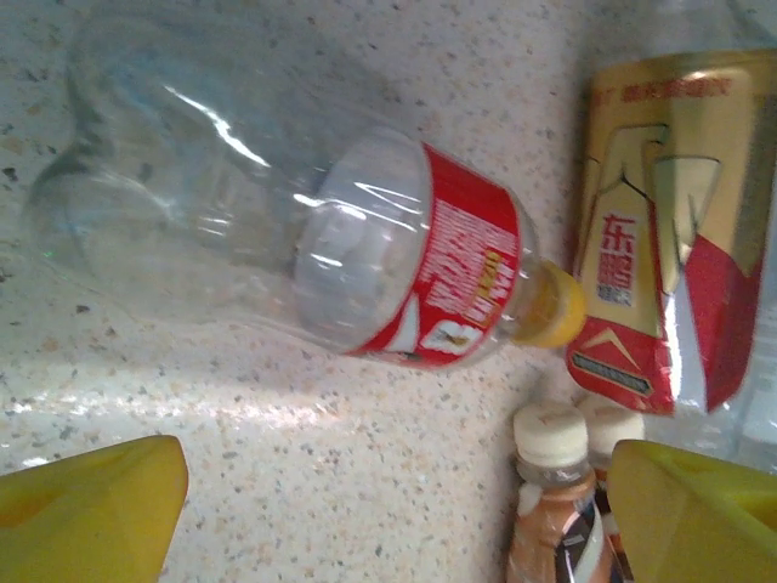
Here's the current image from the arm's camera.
Q1. How far are the tips of the gripper jaws from the white cap @ x=551, y=437 (inches)? Leave out the unit.
A1. 5.3

Q2. How far are the tips of the gripper jaws from the red label @ x=452, y=309 (inches)? Leave out the unit.
A2. 1.4

